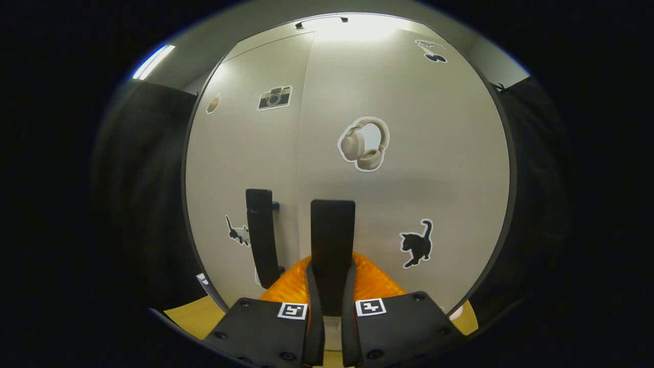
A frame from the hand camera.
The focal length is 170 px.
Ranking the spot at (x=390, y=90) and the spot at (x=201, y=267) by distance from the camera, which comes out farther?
Between the spot at (x=201, y=267) and the spot at (x=390, y=90), the one that lies farther from the camera is the spot at (x=201, y=267).
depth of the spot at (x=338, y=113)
The picture puts the spot at (x=338, y=113) at a depth of 0.152 m.
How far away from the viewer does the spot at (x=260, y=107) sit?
Seen from the camera, the spot at (x=260, y=107) lies at a depth of 0.178 m.
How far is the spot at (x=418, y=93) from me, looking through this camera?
The range from the camera to the spot at (x=418, y=93) is 0.134 m.
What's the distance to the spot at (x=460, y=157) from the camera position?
From the viewpoint of this photo, the spot at (x=460, y=157) is 0.129 m away.
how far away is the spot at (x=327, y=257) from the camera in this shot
The depth of the spot at (x=327, y=257) is 0.117 m.
